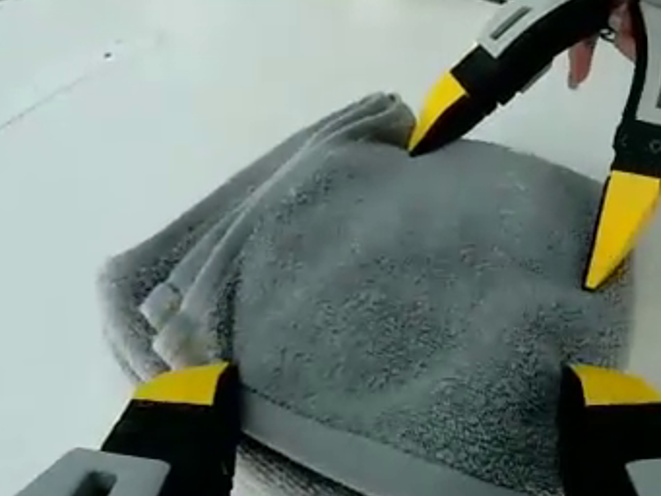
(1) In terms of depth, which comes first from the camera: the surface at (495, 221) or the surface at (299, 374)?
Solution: The surface at (299, 374)
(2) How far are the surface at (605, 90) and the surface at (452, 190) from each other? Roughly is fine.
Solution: ~30 cm
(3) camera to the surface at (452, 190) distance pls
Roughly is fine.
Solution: ~18 cm
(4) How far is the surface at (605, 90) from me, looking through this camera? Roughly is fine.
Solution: ~33 cm
